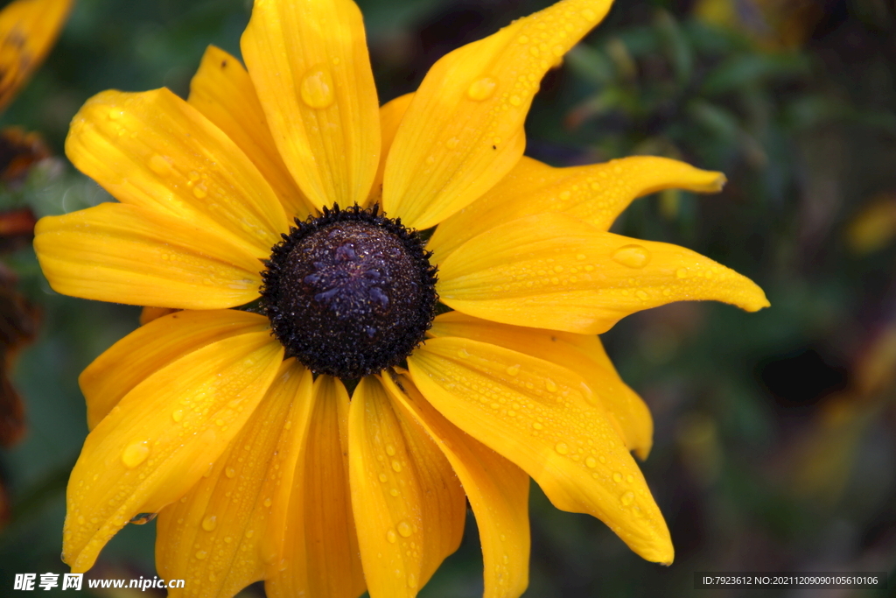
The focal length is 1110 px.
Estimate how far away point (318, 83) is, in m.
0.12
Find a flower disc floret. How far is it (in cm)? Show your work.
Position in the image: (349, 291)
Opposite edges: (262, 291), (436, 293)
Size in pixels = √((436 − 262)² + (293 − 291)²) = 174 px
Real size ≈ 1.8 cm
Distance from the camera = focal length × real size / size in pixels = 1110 × 1.8 / 174 = 11.5 cm
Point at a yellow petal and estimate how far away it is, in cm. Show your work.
Position in the image: (579, 277)
Opposite edges: (439, 271), (761, 291)
Size in pixels = √((761 − 439)² + (291 − 271)²) = 323 px
Real size ≈ 3.4 cm
Distance from the camera = focal length × real size / size in pixels = 1110 × 3.4 / 323 = 11.7 cm
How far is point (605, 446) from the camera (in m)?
0.11
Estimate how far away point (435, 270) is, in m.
0.12
